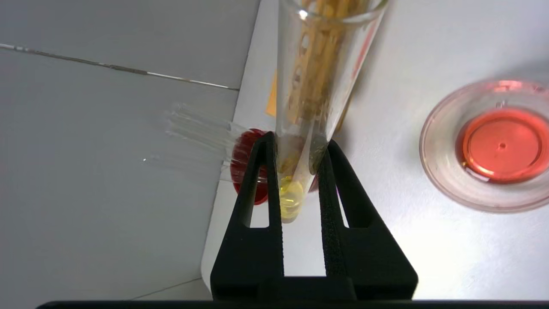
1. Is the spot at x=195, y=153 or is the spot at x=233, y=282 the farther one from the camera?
the spot at x=195, y=153
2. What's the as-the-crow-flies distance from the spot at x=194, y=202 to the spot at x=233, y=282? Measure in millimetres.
469 millimetres
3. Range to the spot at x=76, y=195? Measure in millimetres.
390 millimetres
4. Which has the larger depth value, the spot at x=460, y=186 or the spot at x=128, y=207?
the spot at x=128, y=207
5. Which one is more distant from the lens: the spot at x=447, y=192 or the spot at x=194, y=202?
the spot at x=194, y=202
